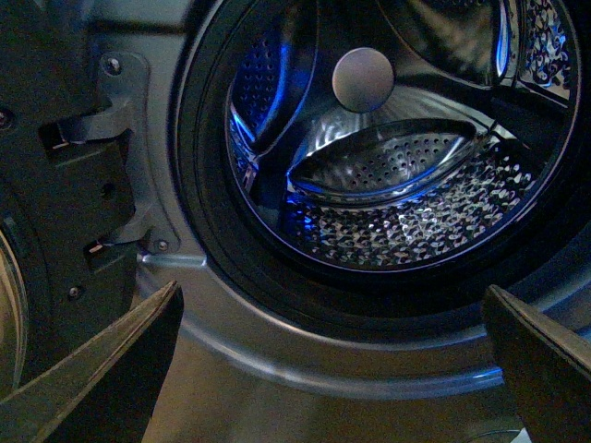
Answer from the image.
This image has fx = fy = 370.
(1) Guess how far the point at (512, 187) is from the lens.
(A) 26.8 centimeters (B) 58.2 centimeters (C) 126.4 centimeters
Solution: B
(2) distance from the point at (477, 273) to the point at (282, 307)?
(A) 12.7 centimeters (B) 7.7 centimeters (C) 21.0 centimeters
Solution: C
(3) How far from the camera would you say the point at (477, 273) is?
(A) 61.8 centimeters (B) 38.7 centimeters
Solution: B
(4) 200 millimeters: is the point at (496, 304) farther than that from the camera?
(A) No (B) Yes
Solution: A
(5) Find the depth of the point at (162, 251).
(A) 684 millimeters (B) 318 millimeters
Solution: B
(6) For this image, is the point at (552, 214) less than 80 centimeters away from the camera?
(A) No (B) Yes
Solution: B
